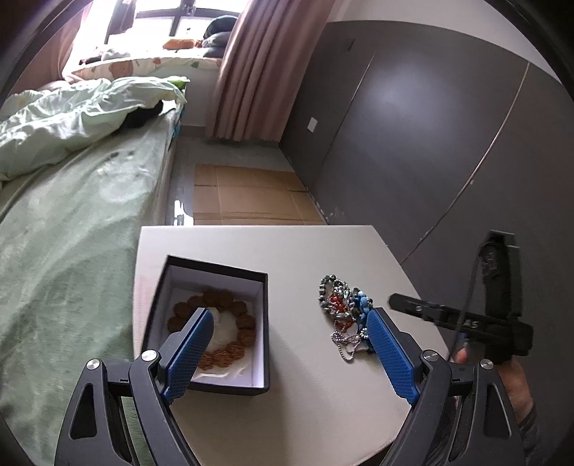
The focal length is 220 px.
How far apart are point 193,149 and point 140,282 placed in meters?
1.39

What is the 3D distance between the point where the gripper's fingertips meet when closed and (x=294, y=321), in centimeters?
13.4

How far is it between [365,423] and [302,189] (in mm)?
1280

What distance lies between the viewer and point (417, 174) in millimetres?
661

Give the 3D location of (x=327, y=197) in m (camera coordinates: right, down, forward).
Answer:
(0.206, -0.280, 1.156)

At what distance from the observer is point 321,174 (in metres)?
1.19

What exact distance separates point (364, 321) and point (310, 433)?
0.525 feet

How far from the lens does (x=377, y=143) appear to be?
2.661 ft

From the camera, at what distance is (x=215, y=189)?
107.7cm

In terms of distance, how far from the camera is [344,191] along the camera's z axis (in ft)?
3.39

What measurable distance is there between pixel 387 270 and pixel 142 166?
0.53 meters

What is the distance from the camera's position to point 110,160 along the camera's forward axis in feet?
1.10

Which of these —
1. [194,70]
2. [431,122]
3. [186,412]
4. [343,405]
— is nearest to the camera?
[186,412]

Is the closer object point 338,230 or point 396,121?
point 338,230

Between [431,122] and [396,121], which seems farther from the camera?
[396,121]

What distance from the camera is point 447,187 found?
1.834ft

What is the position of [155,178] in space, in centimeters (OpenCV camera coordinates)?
(-28.6, -15.2, 39.5)

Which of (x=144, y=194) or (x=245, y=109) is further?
(x=245, y=109)

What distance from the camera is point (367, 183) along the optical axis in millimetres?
886

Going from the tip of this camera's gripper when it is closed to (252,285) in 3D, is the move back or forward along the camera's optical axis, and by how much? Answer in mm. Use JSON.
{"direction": "forward", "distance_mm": 91}

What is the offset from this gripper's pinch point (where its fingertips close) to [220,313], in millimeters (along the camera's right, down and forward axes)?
(-72, 33, 87)

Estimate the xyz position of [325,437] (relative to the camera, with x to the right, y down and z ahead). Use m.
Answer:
(0.037, 0.193, 0.163)

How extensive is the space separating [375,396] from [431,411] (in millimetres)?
220

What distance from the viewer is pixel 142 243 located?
0.809 feet

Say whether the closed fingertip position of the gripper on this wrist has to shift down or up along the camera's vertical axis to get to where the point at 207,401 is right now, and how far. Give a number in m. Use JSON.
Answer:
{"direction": "down", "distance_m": 0.107}

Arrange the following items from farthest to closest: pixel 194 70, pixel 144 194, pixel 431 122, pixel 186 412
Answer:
pixel 194 70 > pixel 431 122 > pixel 144 194 > pixel 186 412

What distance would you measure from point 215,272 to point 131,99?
63.8 cm
